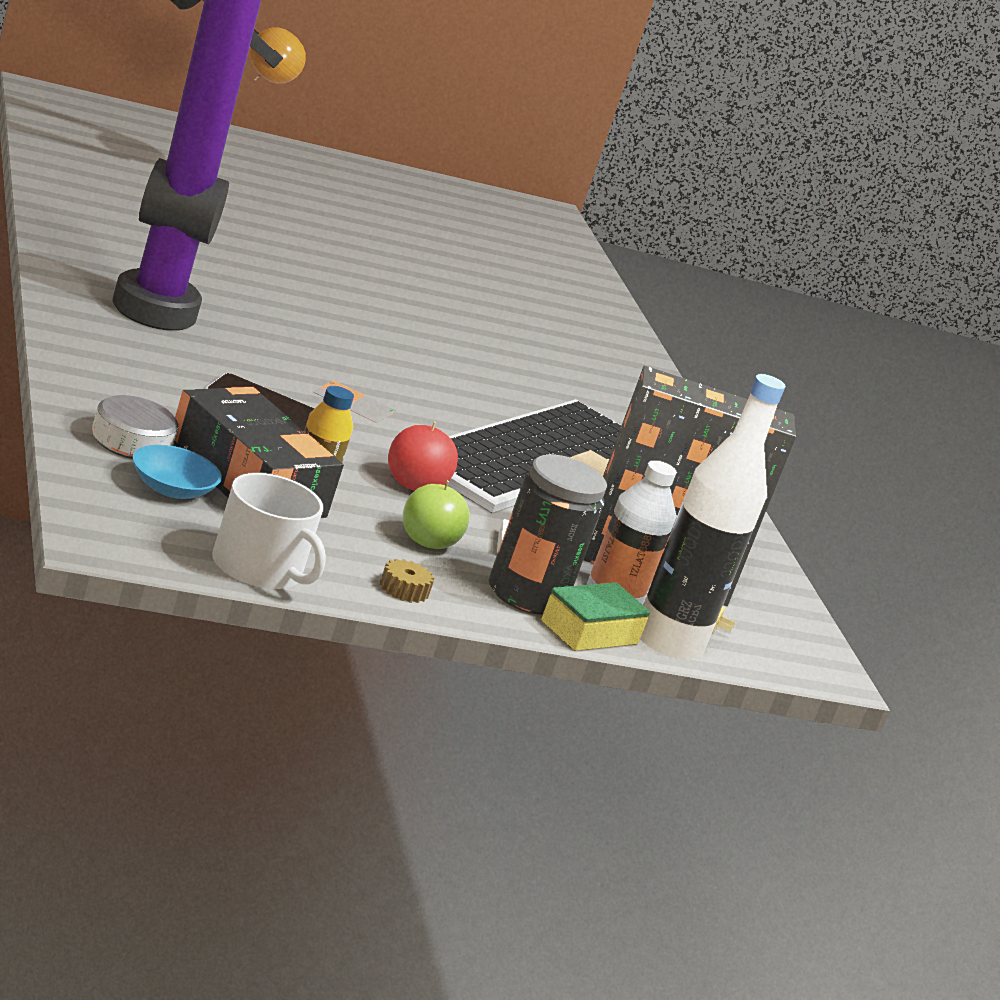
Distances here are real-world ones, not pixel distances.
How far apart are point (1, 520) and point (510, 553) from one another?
5.065ft

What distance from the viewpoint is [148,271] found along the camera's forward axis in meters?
2.799

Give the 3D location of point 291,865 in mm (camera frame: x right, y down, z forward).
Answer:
(-274, 480, 3191)

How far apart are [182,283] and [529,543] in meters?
0.627

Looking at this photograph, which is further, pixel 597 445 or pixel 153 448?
pixel 597 445

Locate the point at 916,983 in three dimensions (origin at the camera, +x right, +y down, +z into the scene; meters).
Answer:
(0.584, 0.678, 3.409)

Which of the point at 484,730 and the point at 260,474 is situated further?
the point at 484,730

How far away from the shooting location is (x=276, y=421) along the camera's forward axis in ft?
8.279

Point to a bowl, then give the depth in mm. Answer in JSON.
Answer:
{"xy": [176, 471], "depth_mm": 2481}

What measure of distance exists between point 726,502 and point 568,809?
1227mm

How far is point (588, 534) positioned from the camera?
7.987 feet

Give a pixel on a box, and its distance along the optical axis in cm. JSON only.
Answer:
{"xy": [253, 440], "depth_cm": 246.5}

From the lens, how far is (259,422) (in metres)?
2.508

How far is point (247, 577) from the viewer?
2.326 metres

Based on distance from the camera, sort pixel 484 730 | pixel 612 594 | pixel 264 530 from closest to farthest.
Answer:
1. pixel 264 530
2. pixel 612 594
3. pixel 484 730

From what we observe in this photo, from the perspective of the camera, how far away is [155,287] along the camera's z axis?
280.2 centimetres

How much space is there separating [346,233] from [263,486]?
0.982 metres

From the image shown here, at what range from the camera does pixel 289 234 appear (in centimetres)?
322.2

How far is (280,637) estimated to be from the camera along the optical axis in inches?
146.41
